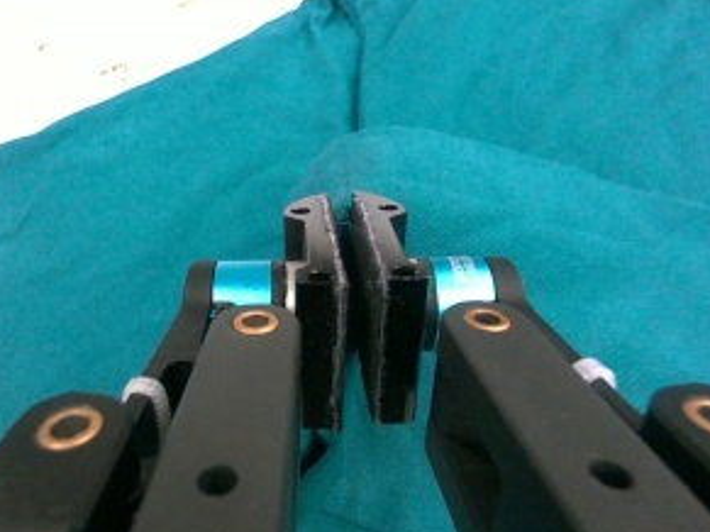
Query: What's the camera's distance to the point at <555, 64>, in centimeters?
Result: Somewhere near 22.9 cm.
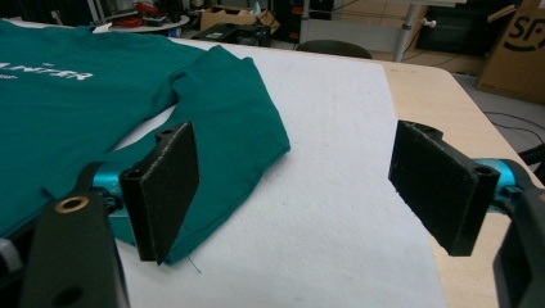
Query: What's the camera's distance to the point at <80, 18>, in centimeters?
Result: Somewhere near 142.9 cm.
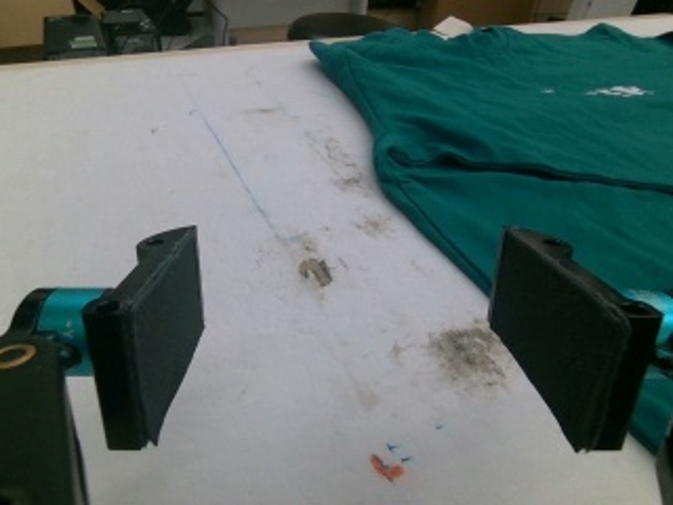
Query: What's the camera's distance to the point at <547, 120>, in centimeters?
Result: Somewhere near 29.3 cm.
